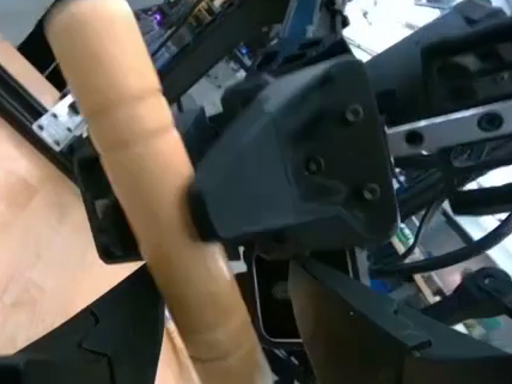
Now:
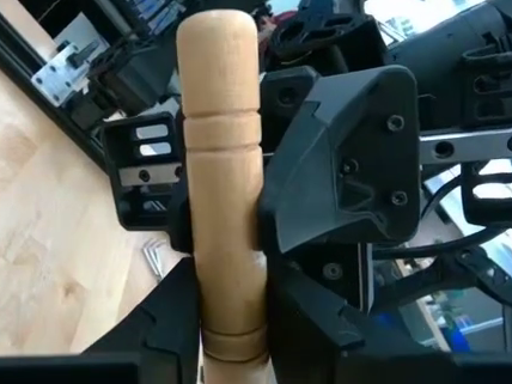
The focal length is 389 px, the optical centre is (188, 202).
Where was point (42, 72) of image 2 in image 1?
[43, 119]
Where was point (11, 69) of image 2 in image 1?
[13, 119]
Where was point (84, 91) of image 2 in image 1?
[84, 135]
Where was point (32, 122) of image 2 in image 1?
[34, 167]
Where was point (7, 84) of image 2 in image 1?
[10, 132]
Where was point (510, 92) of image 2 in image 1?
moved
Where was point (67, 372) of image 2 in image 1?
on the gripper
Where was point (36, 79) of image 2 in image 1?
[37, 126]
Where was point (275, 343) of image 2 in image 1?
on the gripper
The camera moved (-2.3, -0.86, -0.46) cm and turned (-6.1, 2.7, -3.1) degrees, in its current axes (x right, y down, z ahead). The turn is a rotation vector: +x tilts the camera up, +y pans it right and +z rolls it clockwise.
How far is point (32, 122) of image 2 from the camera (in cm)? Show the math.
In image 1: (34, 167)
Lens distortion: small
With the camera's turn undone = (34, 167) rotated by (6.1, -2.7, 3.1) degrees = (13, 114)
Parallax in x = 13 − 32 = -19 px
Pixels from centre = 13 − 188 = -175 px
Depth = (focal length × move right − pixels from centre × move ahead) ÷ parallax = (389 × (-2.3) − (-175) × (-0.46)) ÷ (-19) = (-894.7 − 80.5) ÷ (-19) = -975.2 ÷ (-19) = 51.3 cm
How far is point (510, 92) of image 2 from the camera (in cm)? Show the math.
In image 1: it moved, so can't triangulate
Depth by eye ≈ 13.4 cm
